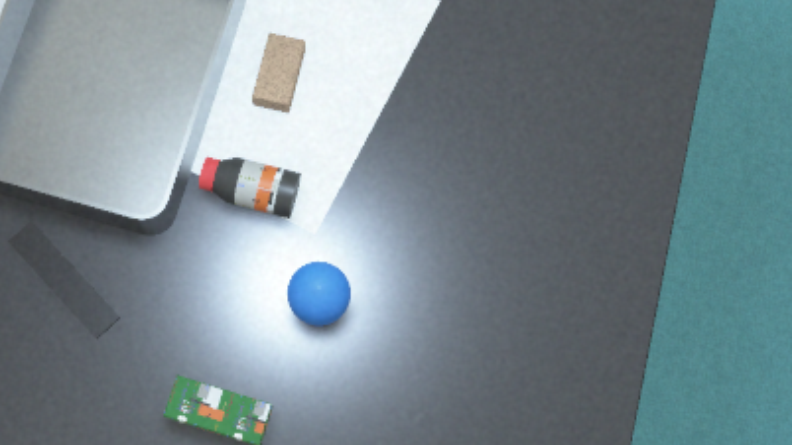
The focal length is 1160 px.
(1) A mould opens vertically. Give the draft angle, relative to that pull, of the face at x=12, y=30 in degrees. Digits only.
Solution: 2
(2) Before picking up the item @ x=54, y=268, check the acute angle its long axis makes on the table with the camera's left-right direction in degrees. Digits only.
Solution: 45
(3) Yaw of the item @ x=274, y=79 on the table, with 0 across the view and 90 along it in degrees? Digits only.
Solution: 78
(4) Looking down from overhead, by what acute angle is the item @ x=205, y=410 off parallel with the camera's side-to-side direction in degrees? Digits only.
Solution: 15
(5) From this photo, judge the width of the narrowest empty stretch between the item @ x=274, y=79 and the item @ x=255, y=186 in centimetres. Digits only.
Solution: 6.0
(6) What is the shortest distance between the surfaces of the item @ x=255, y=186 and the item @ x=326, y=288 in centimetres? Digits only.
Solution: 4.7
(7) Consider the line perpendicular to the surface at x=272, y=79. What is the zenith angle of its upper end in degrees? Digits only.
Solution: 0
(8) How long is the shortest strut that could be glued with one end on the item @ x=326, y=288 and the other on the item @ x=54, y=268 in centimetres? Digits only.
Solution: 15.4
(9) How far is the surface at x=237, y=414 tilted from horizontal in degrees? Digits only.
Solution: 0
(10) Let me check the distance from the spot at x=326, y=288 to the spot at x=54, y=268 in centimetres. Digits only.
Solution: 25.4
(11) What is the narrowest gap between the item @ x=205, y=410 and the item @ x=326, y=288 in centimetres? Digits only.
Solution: 7.6
